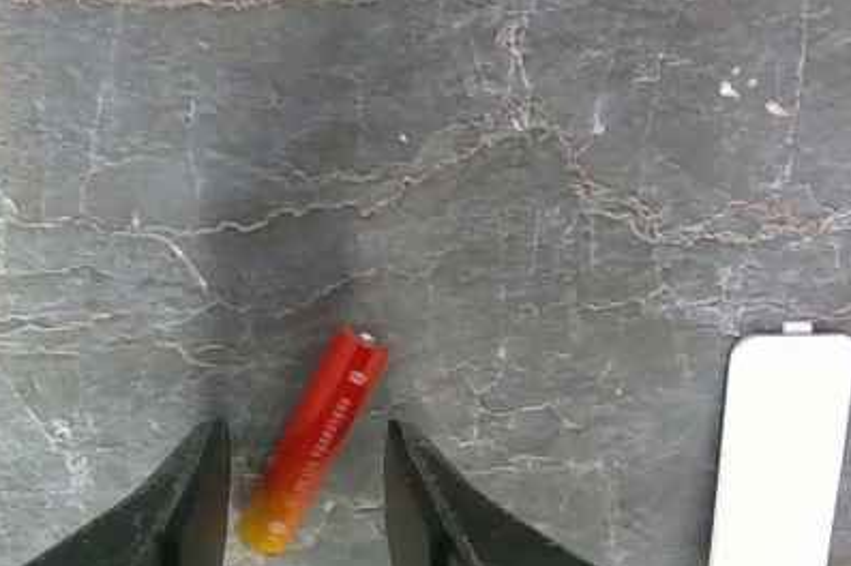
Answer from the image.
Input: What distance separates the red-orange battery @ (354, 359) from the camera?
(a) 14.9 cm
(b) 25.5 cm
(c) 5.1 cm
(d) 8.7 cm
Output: a
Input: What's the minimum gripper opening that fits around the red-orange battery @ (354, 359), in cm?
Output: 1.1 cm
